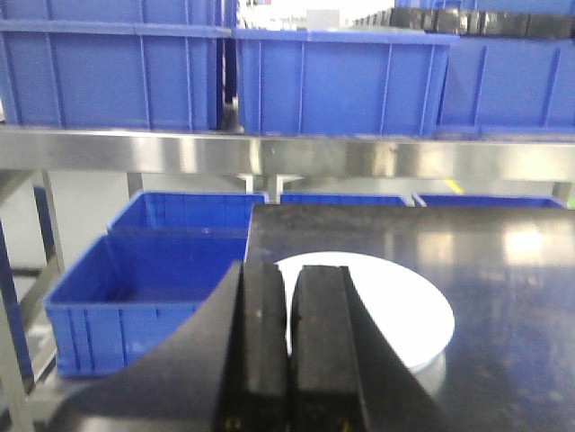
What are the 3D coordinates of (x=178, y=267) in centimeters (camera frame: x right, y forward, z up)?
(-26.2, 120.5, -19.3)

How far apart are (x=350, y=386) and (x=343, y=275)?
3.7 centimetres

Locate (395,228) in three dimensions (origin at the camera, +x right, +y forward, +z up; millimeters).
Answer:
(164, 607, -44)

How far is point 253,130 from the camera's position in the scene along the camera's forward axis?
0.713 metres

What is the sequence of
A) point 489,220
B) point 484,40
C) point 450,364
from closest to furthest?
point 450,364 → point 489,220 → point 484,40

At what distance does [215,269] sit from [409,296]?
836 millimetres

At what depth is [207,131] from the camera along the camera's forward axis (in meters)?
0.705

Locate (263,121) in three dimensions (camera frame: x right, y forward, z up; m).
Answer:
(-0.019, 0.710, 0.120)

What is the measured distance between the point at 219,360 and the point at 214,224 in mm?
1393

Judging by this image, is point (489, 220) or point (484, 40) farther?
point (484, 40)

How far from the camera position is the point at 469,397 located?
0.330 m

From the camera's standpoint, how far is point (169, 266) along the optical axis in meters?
1.202

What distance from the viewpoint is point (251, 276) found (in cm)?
11.0

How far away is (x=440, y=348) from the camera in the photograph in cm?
35.0

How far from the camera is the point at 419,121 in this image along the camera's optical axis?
0.721 metres

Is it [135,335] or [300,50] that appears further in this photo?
[135,335]

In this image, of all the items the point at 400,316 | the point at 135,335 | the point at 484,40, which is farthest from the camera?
the point at 135,335

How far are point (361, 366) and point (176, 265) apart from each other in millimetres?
1169

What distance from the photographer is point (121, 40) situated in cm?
65.5

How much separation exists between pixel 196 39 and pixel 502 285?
1.734ft

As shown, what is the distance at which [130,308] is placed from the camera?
35.29 inches

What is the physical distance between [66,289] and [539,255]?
33.86 inches

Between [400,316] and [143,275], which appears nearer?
[400,316]
